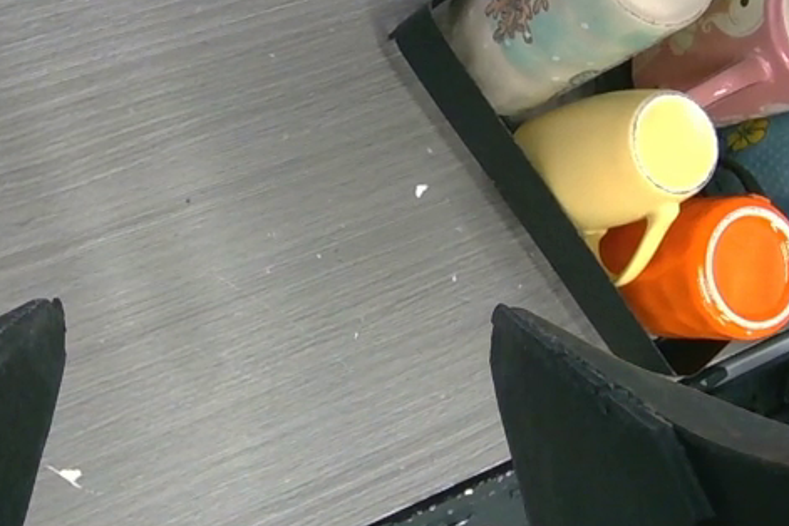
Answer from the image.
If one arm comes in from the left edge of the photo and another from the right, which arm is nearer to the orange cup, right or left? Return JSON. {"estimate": "right"}
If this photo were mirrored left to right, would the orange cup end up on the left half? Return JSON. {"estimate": "yes"}
